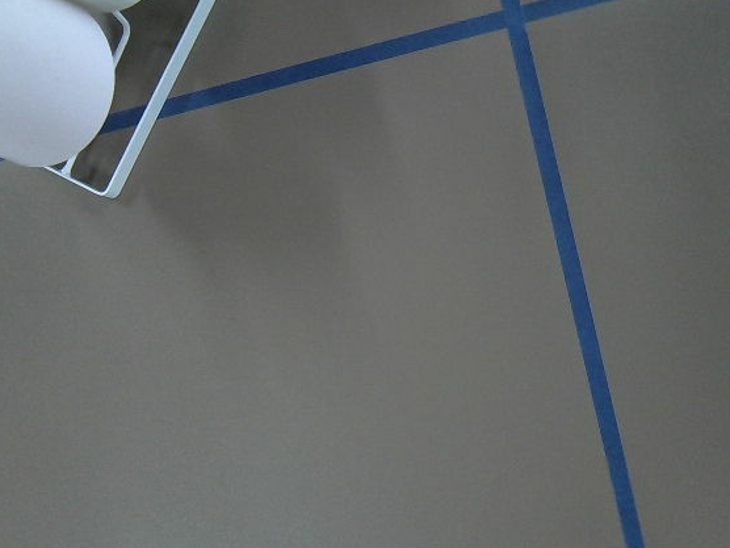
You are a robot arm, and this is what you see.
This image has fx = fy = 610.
Based on this photo, what's the distance between the point at (92, 266) and the point at (292, 301)?
1. 4.7 inches
2. 3.0 inches
3. 1.2 inches
4. 1.9 inches
=> 1
how about the point at (365, 189), is it farther than 8 inches from the camera
1. Yes
2. No
=> 1
distance from the point at (365, 189) to the point at (242, 421)?
1. 13.1 inches
2. 6.0 inches
=> 2
Say how far the point at (163, 507) is from the point at (271, 47).
1. 10.8 inches
2. 5.5 inches
3. 21.2 inches
=> 1
